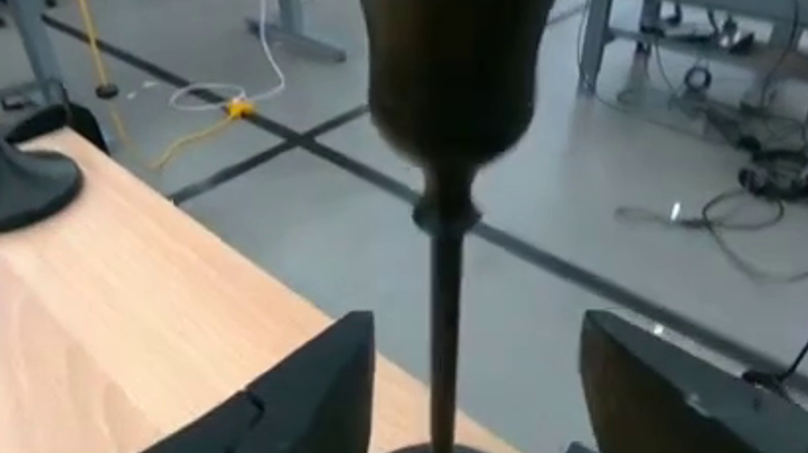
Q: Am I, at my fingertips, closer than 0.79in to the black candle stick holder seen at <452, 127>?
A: No.
